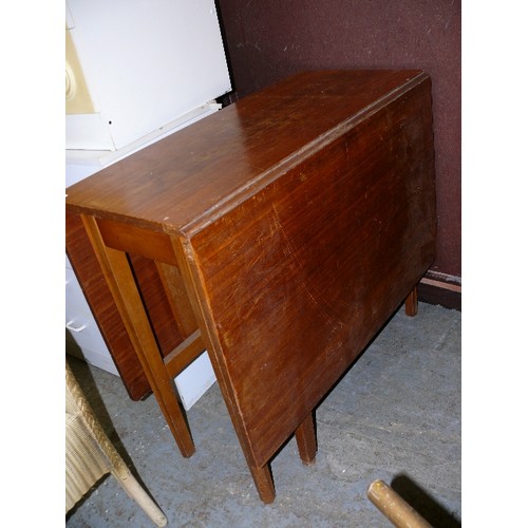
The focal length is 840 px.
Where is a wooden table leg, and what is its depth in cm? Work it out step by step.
Position in the image: (142, 335)
Endpoints: (93, 219), (190, 455)
Size in pixels = √((190 - 93)² + (455 - 219)²) = 255 px
Physical size ≈ 62.0 cm
Depth = focal length · physical size / size in pixels = 840 · 62.0 / 255 = 204.2 cm
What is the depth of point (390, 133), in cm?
203.0
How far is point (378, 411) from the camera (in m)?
2.270
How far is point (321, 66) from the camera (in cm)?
242.3
